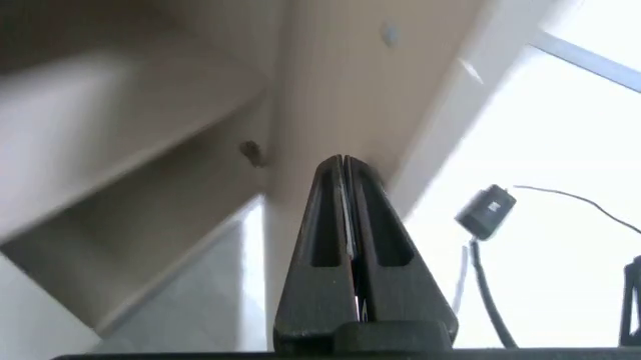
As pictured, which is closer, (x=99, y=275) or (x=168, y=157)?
(x=99, y=275)

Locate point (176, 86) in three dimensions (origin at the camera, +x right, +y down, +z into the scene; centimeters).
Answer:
(-20.0, -13.5, 45.8)

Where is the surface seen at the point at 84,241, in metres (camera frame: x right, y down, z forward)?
(-0.406, 0.103, 0.560)

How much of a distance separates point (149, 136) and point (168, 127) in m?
0.026

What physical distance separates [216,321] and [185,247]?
0.180 meters

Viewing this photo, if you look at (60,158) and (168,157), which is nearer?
(60,158)

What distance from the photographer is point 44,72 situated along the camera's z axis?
1.362 ft

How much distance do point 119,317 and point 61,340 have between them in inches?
3.51

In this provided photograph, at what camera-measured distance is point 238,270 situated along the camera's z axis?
0.745 meters

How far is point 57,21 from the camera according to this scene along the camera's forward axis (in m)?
0.483

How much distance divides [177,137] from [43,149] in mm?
135

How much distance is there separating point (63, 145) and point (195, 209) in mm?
318

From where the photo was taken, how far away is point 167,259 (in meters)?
0.587

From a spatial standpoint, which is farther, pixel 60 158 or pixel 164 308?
pixel 164 308

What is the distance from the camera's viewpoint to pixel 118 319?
52.9cm

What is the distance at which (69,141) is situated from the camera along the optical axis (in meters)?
0.362

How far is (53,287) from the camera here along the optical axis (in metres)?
0.505

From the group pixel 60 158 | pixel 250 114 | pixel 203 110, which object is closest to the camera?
pixel 60 158

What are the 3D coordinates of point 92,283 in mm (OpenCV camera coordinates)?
(-370, 166, 529)

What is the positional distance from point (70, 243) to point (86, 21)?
1.196 ft

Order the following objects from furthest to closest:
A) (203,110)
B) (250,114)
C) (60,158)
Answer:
(250,114) > (203,110) > (60,158)

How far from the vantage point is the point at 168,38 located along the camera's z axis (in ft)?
1.706

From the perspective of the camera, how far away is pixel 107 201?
61.1 cm
